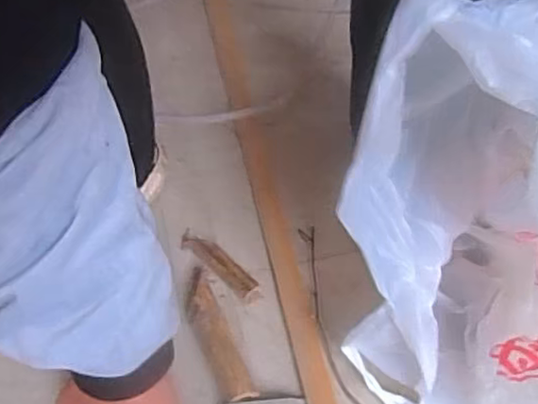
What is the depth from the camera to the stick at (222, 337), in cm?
57.5
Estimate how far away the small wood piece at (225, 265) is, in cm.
63.1
